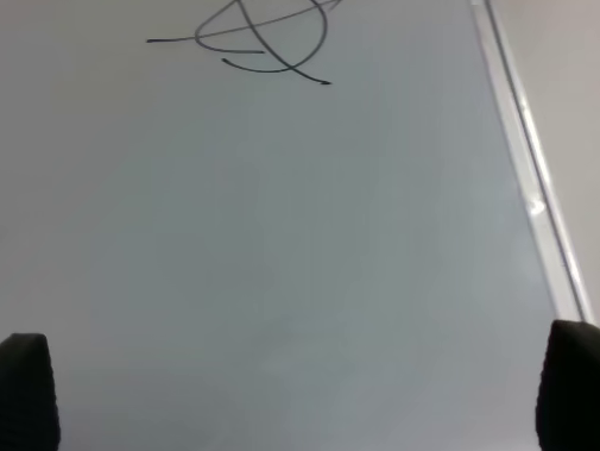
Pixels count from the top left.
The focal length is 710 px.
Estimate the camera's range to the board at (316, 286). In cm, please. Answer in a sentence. Measured from the camera, the board at (316, 286) is 40.7 centimeters away.
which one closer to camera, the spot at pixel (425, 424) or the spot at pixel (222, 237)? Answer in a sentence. Measured from the camera, the closer of the spot at pixel (425, 424) and the spot at pixel (222, 237) is the spot at pixel (425, 424).
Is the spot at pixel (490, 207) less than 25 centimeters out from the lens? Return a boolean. false
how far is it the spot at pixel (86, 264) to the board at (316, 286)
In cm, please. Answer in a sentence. A straight line from the spot at pixel (86, 264) to the board at (316, 286) would be 14.2 centimeters long.
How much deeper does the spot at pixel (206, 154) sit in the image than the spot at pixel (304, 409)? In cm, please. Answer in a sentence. From the camera, the spot at pixel (206, 154) is more distant than the spot at pixel (304, 409) by 10.1 centimeters.
